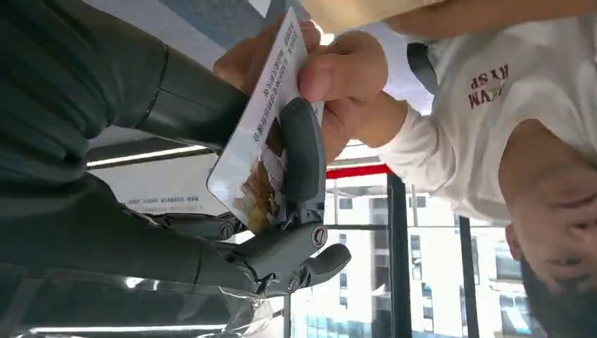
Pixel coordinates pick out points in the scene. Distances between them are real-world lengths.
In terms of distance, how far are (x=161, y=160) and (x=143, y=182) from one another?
0.32m

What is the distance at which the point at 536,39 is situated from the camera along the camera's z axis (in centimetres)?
52.5

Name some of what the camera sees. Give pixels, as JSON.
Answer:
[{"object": "printed card", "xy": [262, 130]}]

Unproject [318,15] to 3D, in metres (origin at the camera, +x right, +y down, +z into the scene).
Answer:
(0.034, -0.274, 0.534)

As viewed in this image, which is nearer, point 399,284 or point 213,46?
point 213,46

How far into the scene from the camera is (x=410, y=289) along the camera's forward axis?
2764mm

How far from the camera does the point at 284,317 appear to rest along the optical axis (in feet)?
10.87

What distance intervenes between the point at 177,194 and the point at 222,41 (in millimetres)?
1908

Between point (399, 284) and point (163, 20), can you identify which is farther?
point (399, 284)

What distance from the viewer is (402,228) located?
9.499 ft

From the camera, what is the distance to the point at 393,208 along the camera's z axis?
2.96 m

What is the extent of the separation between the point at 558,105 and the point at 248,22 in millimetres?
1462

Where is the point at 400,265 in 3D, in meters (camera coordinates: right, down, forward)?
(0.942, 0.881, 2.827)

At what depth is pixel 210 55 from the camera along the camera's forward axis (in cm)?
198.8

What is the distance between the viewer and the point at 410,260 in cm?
285.7

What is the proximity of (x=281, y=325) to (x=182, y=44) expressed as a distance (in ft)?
9.46

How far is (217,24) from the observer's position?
5.341ft
